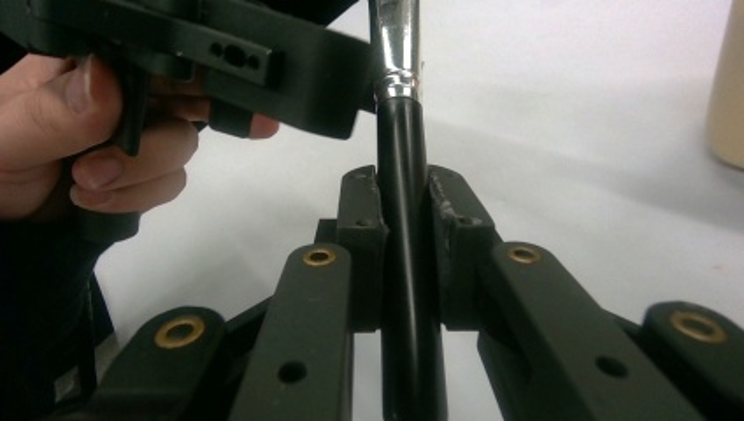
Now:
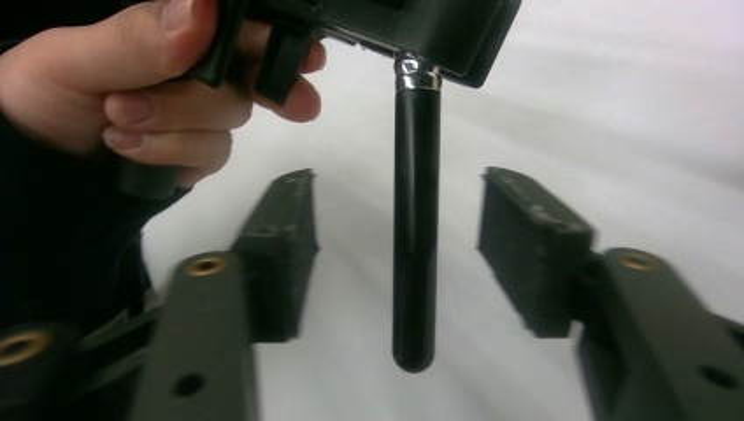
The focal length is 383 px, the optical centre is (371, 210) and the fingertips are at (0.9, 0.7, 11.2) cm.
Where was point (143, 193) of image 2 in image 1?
[101, 239]
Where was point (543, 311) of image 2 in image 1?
[451, 305]
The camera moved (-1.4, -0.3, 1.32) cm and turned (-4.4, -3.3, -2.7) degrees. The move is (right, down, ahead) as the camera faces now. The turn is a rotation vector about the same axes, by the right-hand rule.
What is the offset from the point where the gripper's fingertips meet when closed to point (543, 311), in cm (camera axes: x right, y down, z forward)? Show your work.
Same point in image 1: (451, 305)
Lens distortion: small
Corrected for the turn = (451, 305) rotated by (4.4, 3.3, 2.7) degrees = (469, 280)
Disparity in x = 469 - 543 = -74 px
Pixels from centre = 469 - 371 = 98 px
Depth = (focal length · move right - pixels from centre · move ahead) / disparity = (383 · (-1.4) - 98 · 1.32) / (-74) = (-536.2 - 129.36) / (-74) = -665.56 / (-74) = 9.0 cm
Right of the camera = (x - centre x) · depth / focal length = (543 - 371) · 9.0 / 383 = 4.0 cm
Down from the camera = (y - centre y) · depth / focal length = (311 - 210) · 9.0 / 383 = 2.4 cm
Offset = (right, down, depth) - fingertips = (4.0, 2.4, 9.0) - (0.9, 0.7, 11.2) = (3.1, 1.7, -2.2) cm
Between the fingers? maybe
